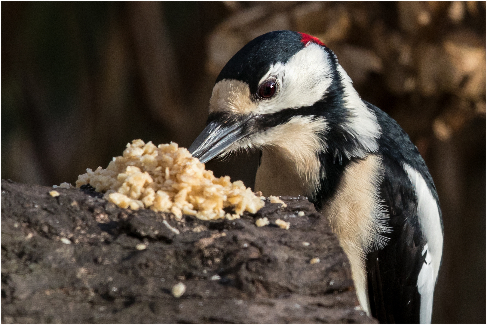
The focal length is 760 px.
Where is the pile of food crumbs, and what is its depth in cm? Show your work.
Pixel: (169, 184)
Opposite edges: (87, 169), (264, 203)
Span in the image = sqrt((264 - 87)^2 + (203 - 169)^2) = 180 px
Actual span: about 6.0 cm
Distance from the camera = focal length * actual span / span in the image = 760 * 6.0 / 180 = 25.3 cm
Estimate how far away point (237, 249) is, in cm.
23.5
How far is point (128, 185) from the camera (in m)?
0.250
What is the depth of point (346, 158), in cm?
30.6
